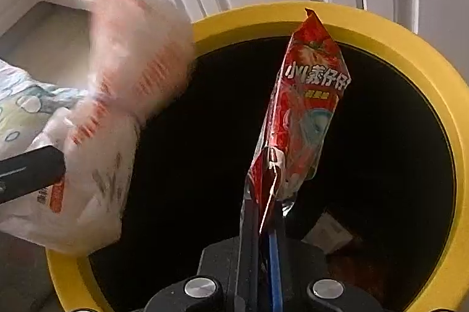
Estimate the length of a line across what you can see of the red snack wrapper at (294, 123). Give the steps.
True size ≈ 2.3 cm
Edges: (265, 113), (325, 134)
Size in pixels = √((325 − 265)² + (134 − 113)²) = 64 px
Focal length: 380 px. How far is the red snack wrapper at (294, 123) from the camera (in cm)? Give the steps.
Depth = focal length × true size ÷ size in pixels = 380 × 2.3 ÷ 64 = 13.7 cm
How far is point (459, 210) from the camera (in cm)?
16.9
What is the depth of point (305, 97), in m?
0.140
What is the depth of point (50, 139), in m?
0.169
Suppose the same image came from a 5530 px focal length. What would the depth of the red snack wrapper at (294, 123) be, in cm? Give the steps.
Depth = focal length × true size ÷ size in pixels = 5530 × 2.3 ÷ 64 = 198.7 cm
